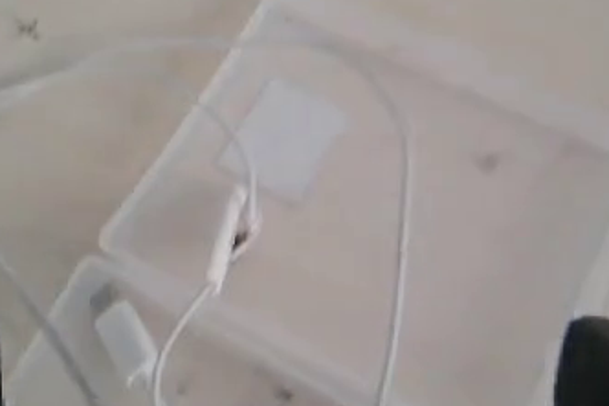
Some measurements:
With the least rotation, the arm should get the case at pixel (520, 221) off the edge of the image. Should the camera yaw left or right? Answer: left
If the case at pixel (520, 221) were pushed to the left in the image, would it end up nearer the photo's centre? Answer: yes
